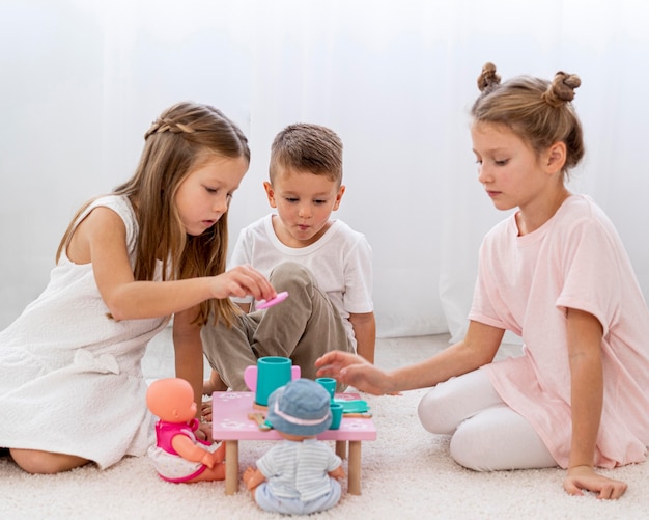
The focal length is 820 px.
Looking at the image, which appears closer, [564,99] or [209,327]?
[564,99]

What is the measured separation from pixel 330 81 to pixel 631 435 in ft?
4.44

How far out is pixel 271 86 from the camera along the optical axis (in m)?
2.28

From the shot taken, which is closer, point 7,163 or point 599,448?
point 599,448

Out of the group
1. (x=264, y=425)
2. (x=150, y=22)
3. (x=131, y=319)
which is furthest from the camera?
(x=150, y=22)

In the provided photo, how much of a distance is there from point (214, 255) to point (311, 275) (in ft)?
0.64

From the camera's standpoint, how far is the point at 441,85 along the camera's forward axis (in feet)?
7.83

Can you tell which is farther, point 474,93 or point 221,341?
point 474,93

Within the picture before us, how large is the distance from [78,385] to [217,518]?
15.2 inches

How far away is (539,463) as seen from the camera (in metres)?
1.30

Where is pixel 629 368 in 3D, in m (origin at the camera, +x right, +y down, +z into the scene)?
(0.50, 0.18, 1.35)

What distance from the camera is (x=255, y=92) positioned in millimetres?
2270

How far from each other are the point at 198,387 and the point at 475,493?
0.55 metres

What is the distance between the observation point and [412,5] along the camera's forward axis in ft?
7.68

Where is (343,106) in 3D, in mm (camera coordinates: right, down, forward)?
(55, -440, 2346)

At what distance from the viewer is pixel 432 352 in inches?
87.0

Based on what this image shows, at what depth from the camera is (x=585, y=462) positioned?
48.1 inches

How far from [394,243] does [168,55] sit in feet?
2.76

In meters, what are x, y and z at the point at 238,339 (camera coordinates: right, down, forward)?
(-0.16, 0.15, 1.56)

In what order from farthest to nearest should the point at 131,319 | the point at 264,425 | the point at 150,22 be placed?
1. the point at 150,22
2. the point at 131,319
3. the point at 264,425

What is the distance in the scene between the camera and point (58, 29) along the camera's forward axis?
2.30 metres

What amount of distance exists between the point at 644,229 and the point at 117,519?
74.7 inches

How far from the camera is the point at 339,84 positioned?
2.34 meters
